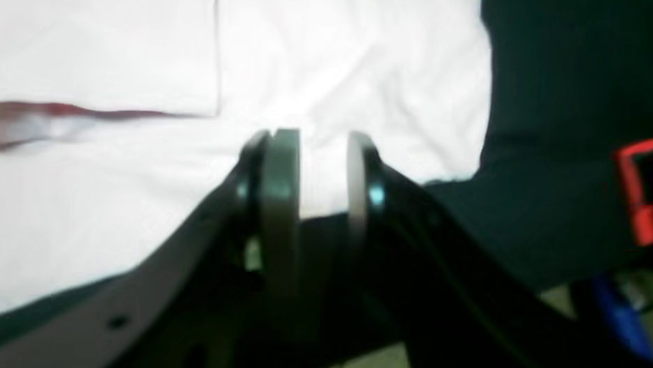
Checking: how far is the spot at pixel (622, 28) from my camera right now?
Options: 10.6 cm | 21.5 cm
21.5 cm
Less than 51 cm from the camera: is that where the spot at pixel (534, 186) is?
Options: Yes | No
Yes
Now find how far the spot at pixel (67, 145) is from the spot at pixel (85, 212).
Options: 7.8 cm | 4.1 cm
4.1 cm
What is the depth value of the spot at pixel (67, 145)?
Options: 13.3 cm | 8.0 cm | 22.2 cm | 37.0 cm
22.2 cm
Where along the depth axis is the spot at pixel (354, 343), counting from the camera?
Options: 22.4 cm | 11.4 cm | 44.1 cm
22.4 cm
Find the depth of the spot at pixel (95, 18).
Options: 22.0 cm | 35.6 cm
22.0 cm
